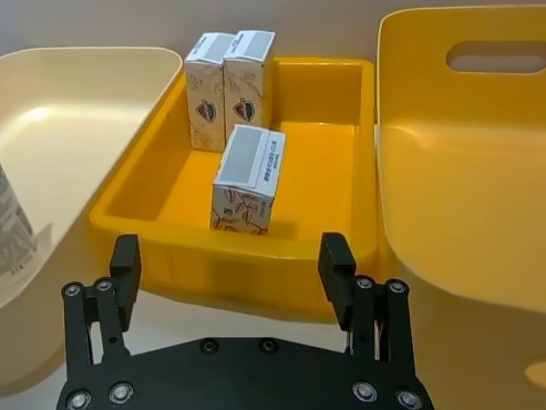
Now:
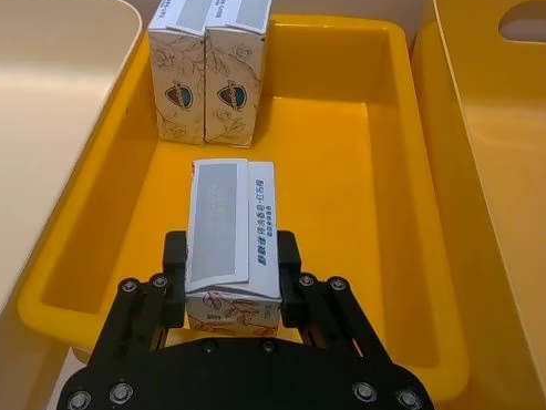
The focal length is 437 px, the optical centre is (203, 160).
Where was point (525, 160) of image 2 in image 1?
[479, 162]
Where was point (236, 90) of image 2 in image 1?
[246, 105]
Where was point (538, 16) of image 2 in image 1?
[474, 52]
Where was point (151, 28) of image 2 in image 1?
[186, 61]
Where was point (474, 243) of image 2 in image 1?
[378, 165]
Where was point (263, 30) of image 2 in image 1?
[262, 59]
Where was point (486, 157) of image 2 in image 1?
[447, 161]
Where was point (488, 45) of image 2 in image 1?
[441, 76]
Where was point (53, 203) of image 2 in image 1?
[115, 160]
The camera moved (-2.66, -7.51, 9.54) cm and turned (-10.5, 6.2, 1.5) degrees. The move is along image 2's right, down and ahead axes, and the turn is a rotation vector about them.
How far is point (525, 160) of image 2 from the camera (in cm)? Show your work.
In image 1: (479, 162)
Lens distortion: small
Corrected for the turn = (479, 162) rotated by (10.5, -6.2, -1.5) degrees = (420, 77)
Disparity in x = 420 − 525 = -105 px
Pixels from centre = 420 − 203 = 217 px
Depth = (focal length × move right − pixels from centre × move ahead) ÷ disparity = (437 × (-2.66) − 217 × 9.54) ÷ (-105) = (-1162.42 − 2070.18) ÷ (-105) = -3232.6 ÷ (-105) = 30.8 cm
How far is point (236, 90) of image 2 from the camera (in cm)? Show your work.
In image 1: (246, 105)
Lens distortion: small
Corrected for the turn = (246, 105) rotated by (10.5, -6.2, -1.5) degrees = (197, 21)
Disparity in y = 21 − 90 = -69 px
Pixels from centre = 21 − 160 = -139 px
Depth = (focal length × move down − pixels from centre × move ahead) ÷ disparity = (437 × (-7.51) − (-139) × 9.54) ÷ (-69) = (-3281.87 − (-1326.06)) ÷ (-69) = -1955.81 ÷ (-69) = 28.3 cm
